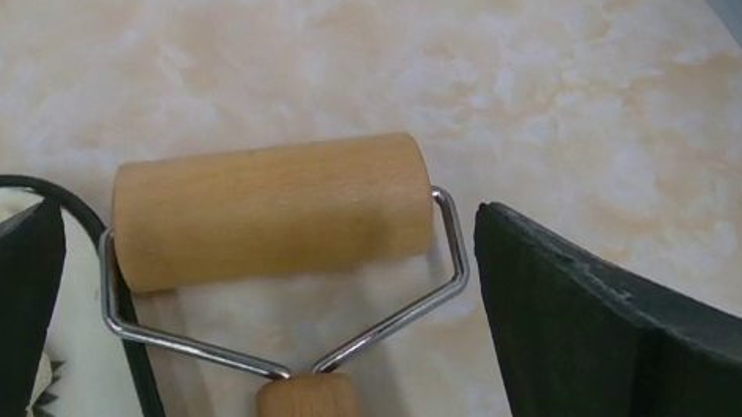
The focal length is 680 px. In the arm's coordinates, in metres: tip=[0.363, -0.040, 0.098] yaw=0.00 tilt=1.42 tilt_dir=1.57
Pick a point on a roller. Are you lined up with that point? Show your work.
Roller: pixel (294, 208)
Spot straight below the gripper: (278, 324)
Gap right in the picture ≈ 0.006 m
Gap up in the picture ≈ 0.024 m
Picture right, in the arm's axes = (cos(yaw), sin(yaw)) = (cos(0.00), sin(0.00)) = (1.000, 0.000)
Picture up, in the arm's axes = (-sin(yaw), cos(yaw)) = (0.000, 1.000)
Move = gap right × picture right + gap up × picture up = 0.006 × (1.000, 0.000) + 0.024 × (0.000, 1.000) = (0.006, 0.024) m
New position = tip + move = (0.363, -0.040) + (0.006, 0.024) = (0.369, -0.016) m
Distance to move = √(0.006² + 0.024²) = 0.025 m
Lined up (within 0.02 m)? 0.025 ≥ 0.02, so no
